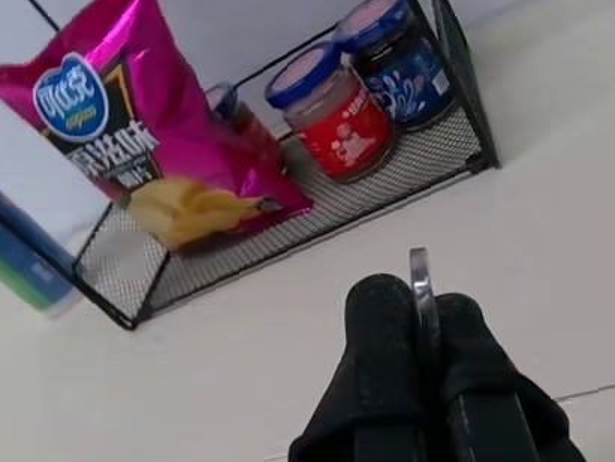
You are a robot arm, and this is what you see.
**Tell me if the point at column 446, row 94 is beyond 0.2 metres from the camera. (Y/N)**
Y

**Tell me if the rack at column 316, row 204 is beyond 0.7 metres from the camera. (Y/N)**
N

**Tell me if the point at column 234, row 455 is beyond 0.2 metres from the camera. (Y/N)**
Y

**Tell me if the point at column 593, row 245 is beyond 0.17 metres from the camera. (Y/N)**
Y

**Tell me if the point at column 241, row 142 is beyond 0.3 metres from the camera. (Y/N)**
Y

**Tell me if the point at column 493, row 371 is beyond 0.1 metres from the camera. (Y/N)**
N

